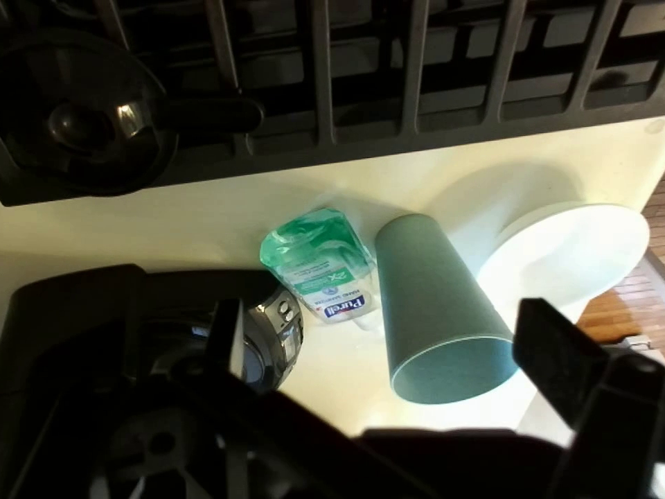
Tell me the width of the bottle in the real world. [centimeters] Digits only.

6.7

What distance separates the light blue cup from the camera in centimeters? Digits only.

32.5

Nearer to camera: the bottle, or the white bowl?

bottle

